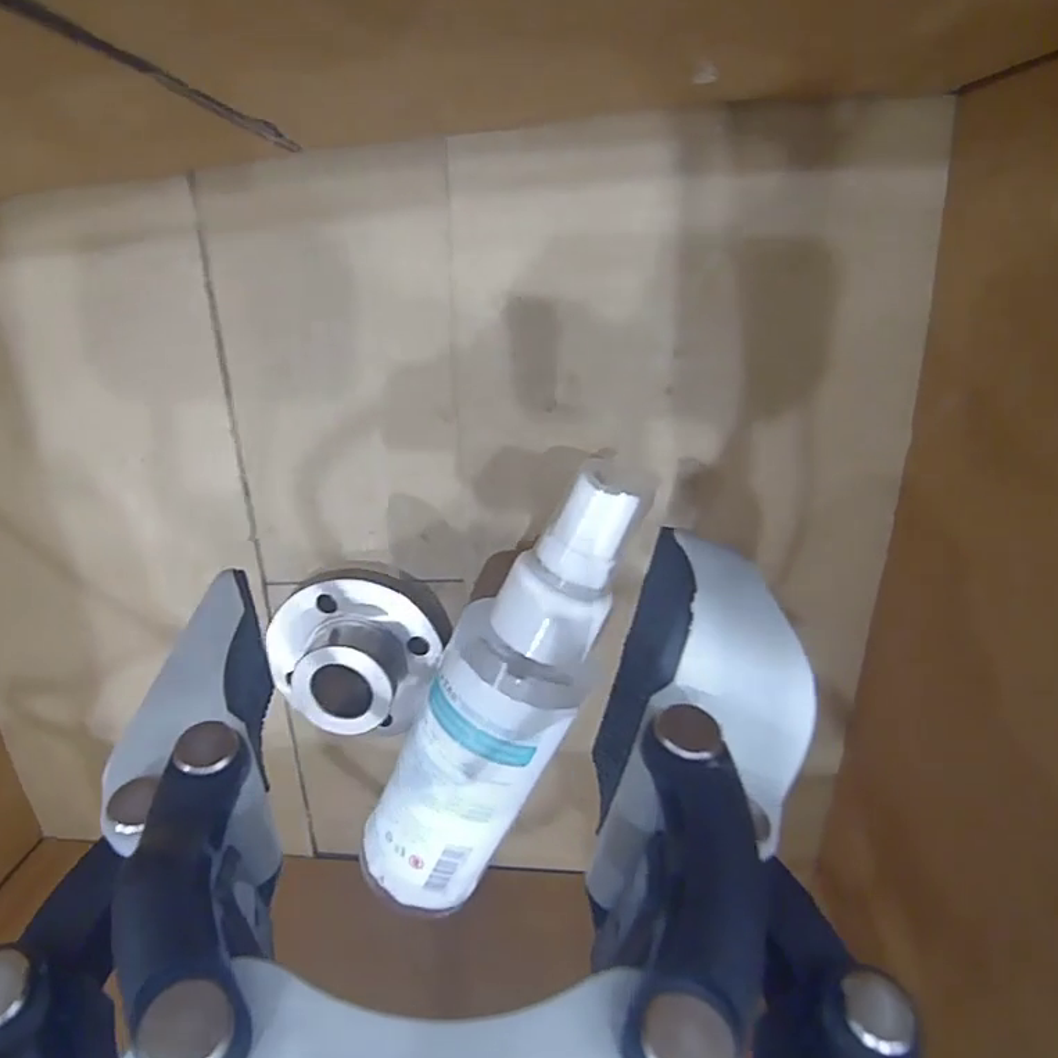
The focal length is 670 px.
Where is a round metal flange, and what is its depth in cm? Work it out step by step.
Pixel: (352, 663)
Endpoints: (314, 726), (386, 574)
Span in pixels = √((386 - 314)² + (726 - 574)²) = 168 px
Physical span ≈ 5.2 cm
Depth = focal length · physical span / span in pixels = 670 · 5.2 / 168 = 20.7 cm
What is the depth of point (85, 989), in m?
0.071
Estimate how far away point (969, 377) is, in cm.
14.8
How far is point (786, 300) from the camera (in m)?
0.164
